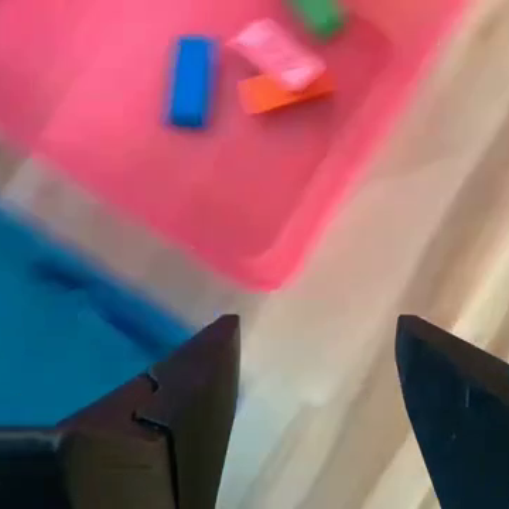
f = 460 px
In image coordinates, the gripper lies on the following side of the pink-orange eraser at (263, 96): right.
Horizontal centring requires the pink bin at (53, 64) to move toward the right.
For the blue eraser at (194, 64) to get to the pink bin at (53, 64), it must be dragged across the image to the left.
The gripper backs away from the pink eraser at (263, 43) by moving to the right.
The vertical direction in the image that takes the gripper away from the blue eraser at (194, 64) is down.
